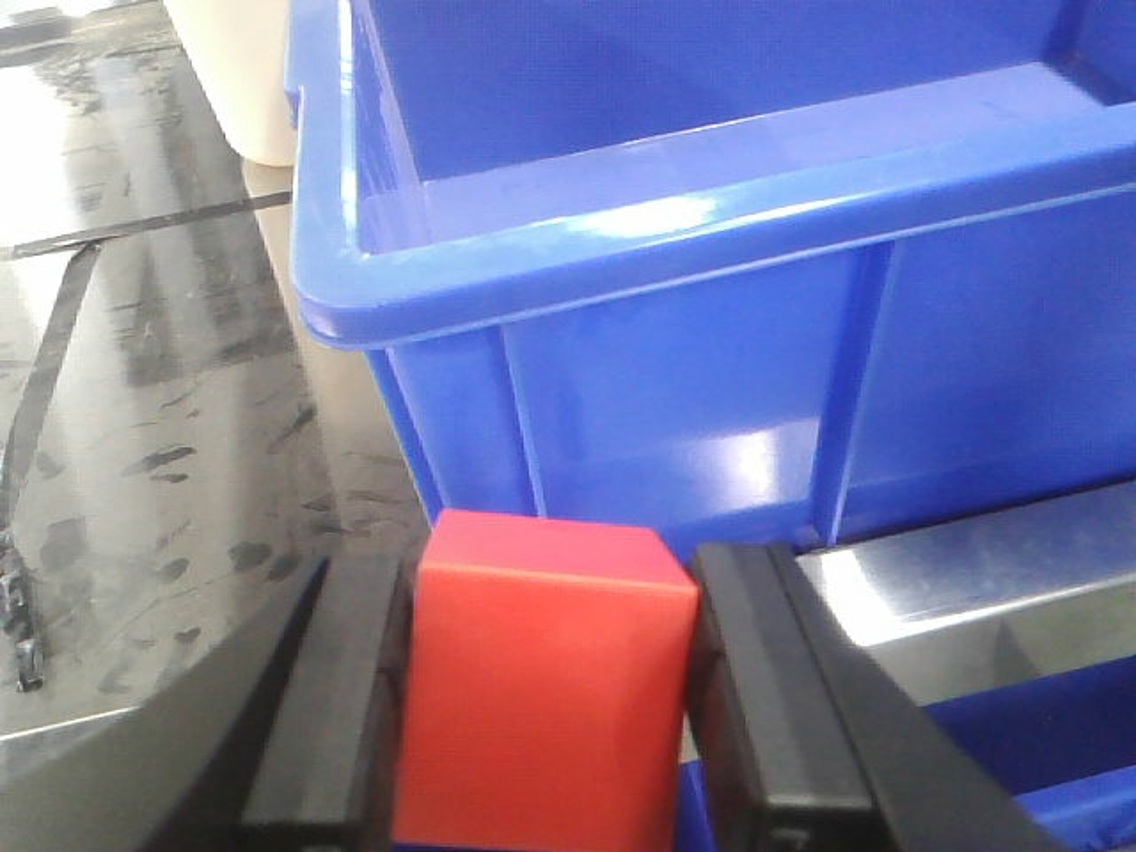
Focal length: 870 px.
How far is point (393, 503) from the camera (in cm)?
35.2
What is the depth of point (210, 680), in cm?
8.4
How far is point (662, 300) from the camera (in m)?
0.211
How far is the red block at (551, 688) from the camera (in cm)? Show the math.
Real size ≈ 3.3 cm
Opposite edges: (411, 674), (680, 701)
Size in pixels = √((680 - 411)² + (701 - 674)²) = 270 px
Depth = focal length × real size / size in pixels = 870 × 3.3 / 270 = 10.6 cm
